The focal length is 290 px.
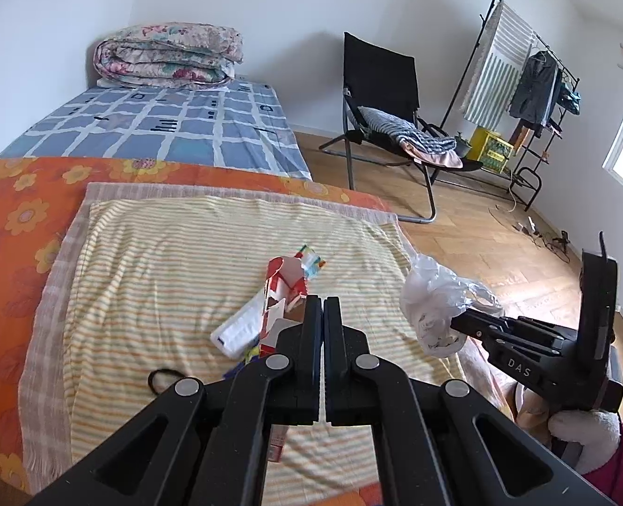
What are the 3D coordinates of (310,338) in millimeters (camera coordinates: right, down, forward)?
(0, 28, 92)

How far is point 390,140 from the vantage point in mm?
986

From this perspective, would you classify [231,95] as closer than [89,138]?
No

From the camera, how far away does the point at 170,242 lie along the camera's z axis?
1.296 ft

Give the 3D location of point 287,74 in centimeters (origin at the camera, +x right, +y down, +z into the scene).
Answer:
(-15.8, -112.5, 156.9)

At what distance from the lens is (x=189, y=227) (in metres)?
0.43

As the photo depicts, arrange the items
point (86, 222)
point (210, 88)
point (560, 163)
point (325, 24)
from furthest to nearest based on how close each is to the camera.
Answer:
point (560, 163) → point (325, 24) → point (210, 88) → point (86, 222)

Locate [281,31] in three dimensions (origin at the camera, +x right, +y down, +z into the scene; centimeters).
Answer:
(-19.6, -133.4, 136.1)

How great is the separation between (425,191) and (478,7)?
1613 mm

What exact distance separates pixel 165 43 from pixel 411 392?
1425mm

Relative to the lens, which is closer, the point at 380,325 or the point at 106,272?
the point at 106,272

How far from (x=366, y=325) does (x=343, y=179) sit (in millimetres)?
1206

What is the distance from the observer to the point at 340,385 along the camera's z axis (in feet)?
0.25

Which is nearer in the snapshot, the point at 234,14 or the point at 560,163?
the point at 234,14

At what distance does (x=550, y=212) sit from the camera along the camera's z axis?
2.15 meters

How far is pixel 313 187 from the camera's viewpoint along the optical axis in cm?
68.1

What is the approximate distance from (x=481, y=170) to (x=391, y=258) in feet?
7.99

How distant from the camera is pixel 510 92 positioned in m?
1.51

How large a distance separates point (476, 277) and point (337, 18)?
1.70m

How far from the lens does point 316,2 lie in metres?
1.26

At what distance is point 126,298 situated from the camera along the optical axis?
0.998ft

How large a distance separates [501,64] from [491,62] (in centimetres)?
11.4

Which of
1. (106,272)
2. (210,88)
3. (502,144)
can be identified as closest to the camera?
(106,272)
